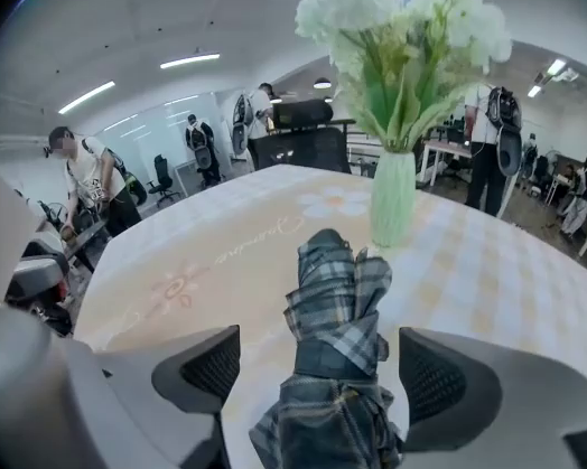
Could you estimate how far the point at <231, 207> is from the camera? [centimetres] approx. 44.3 centimetres
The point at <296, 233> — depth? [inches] approx. 11.4 inches
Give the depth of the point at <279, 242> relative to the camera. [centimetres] approx. 27.6 centimetres
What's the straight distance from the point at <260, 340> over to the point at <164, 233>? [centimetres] approx. 41.5 centimetres
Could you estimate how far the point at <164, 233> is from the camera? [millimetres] approx. 402 millimetres
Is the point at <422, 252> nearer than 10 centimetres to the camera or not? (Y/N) N
